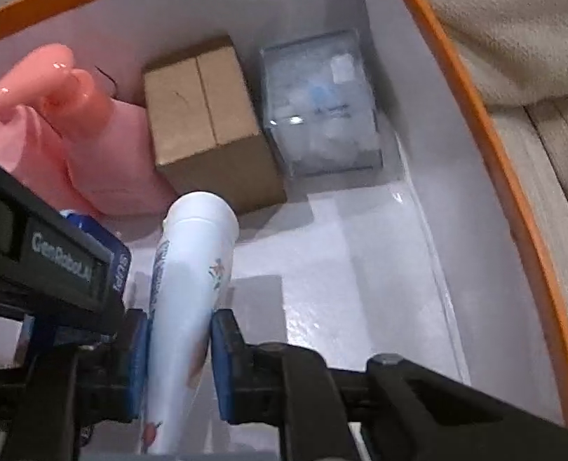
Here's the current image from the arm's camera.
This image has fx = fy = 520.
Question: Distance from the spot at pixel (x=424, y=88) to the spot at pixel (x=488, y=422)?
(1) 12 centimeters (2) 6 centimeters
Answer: (1)

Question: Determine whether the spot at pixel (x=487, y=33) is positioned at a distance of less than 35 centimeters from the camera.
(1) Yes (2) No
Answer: (1)

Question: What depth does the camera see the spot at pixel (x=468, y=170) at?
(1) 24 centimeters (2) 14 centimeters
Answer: (2)

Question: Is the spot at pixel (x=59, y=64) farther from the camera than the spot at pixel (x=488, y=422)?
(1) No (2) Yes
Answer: (2)

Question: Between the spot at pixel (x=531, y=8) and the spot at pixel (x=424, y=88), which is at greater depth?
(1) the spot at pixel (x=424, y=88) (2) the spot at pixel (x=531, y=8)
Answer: (2)

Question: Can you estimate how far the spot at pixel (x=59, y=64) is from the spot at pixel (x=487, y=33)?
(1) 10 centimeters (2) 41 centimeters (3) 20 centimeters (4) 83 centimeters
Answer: (3)

